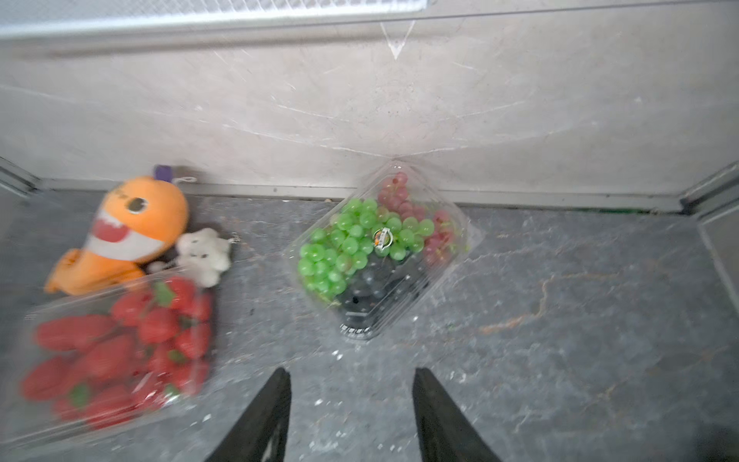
Is a green grape box in the frame? Format: JSON
Answer: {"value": true}
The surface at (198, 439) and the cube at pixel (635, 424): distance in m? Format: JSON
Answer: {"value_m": null}
the surface at (296, 423) vs the surface at (255, 164), which is further away
Format: JSON
Answer: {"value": "surface at (255, 164)"}
what is distance of the surface at (605, 346) to the camera
Measure in m. Format: JSON
Answer: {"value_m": 0.302}
